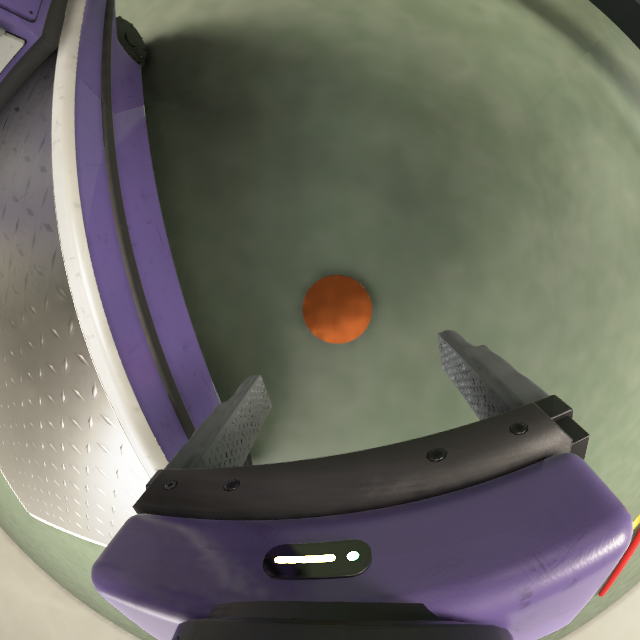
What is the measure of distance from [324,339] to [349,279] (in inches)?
2.99

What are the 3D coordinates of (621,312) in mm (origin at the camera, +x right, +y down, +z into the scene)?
(472, -12, 309)

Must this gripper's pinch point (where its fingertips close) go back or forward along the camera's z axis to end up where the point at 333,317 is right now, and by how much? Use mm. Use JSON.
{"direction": "forward", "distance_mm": 167}

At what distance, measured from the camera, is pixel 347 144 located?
0.310m

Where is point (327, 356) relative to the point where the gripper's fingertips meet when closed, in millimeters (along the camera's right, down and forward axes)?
(-10, 12, 187)

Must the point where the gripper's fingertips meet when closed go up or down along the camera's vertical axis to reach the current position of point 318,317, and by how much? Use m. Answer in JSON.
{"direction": "up", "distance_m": 0.035}

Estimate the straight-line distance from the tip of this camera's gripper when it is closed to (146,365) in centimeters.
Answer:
17.8

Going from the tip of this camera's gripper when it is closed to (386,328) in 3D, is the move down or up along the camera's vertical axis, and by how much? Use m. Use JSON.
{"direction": "up", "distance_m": 0.022}

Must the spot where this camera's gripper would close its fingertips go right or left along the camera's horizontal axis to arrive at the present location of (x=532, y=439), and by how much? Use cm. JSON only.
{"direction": "right", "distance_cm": 2.7}

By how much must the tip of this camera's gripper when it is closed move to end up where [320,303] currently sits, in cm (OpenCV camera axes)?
(-1.9, -5.1, 16.5)

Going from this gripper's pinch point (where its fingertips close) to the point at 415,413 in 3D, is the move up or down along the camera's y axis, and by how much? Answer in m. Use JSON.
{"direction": "down", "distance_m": 0.091}

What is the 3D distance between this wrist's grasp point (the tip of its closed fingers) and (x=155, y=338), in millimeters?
183

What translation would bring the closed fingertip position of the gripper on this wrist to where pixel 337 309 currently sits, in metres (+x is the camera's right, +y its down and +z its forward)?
(0.001, -0.044, 0.165)

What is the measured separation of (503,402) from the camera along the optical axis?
3.40 inches

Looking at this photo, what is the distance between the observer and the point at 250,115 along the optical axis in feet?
1.017

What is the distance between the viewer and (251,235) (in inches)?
13.57

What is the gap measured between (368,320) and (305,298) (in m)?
0.076

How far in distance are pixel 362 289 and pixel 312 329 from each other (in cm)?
7.4

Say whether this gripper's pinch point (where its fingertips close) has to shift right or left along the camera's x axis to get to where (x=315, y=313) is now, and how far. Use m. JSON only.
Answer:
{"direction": "left", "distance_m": 0.024}

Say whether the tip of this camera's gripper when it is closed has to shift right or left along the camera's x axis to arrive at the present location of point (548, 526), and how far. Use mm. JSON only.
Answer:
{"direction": "right", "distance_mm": 17}
